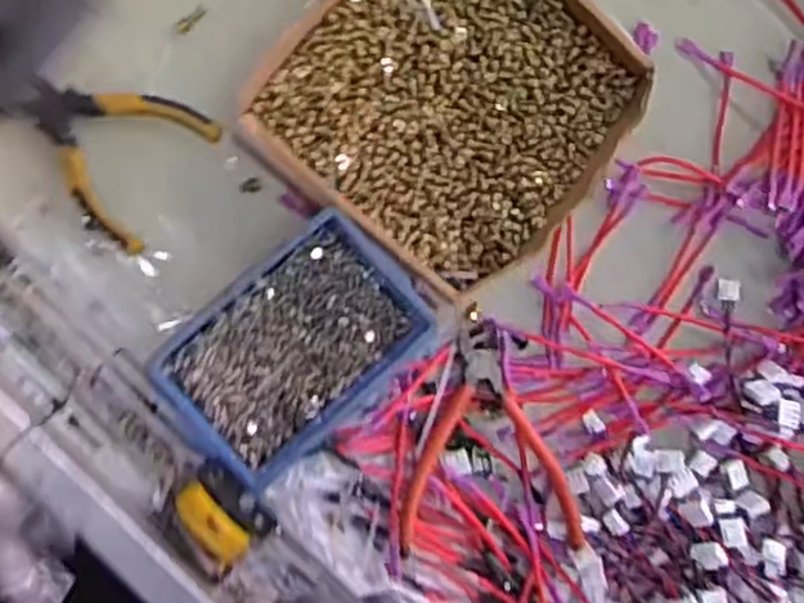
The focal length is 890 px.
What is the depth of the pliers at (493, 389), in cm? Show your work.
Edge pixels: (469, 311), (580, 548)
Physical size parallel to the image plane ≈ 16.4 cm
Size in the image = √((580 − 469)² + (548 − 311)²) = 262 px
Depth = focal length × physical size / size in the image = 890 × 16.4 / 262 = 55.7 cm
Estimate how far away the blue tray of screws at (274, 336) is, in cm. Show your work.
Edge pixels: (186, 439), (397, 265)
Physical size parallel to the image plane ≈ 16.3 cm
Size in the image = √((397 − 186)² + (439 − 265)²) = 273 px
Depth = focal length × physical size / size in the image = 890 × 16.3 / 273 = 53.1 cm
